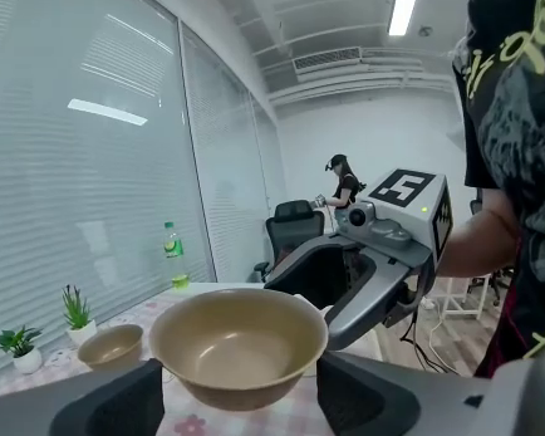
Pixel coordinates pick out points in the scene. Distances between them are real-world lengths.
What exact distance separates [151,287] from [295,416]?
2.067 ft

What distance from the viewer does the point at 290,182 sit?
3045 millimetres

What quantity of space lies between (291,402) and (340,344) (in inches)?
5.10

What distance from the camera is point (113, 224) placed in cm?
46.5

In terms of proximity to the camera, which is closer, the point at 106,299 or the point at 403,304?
the point at 403,304

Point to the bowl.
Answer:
(239, 349)

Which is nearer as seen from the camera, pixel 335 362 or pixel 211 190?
pixel 335 362

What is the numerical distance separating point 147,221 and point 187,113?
0.638 m

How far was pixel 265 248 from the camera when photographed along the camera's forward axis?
178.6cm

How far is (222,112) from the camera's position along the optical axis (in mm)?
1303

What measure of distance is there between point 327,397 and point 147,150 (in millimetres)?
839

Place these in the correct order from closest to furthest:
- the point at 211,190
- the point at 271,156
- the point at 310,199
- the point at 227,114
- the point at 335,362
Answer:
the point at 335,362 < the point at 211,190 < the point at 227,114 < the point at 271,156 < the point at 310,199

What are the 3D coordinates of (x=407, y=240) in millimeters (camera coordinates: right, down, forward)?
(117, 15, 150)

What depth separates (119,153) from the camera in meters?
0.517

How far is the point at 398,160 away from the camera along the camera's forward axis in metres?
2.709

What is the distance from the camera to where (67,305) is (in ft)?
0.738

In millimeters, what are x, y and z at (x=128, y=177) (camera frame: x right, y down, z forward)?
(-480, -161, 543)

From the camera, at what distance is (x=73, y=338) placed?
8.27 inches
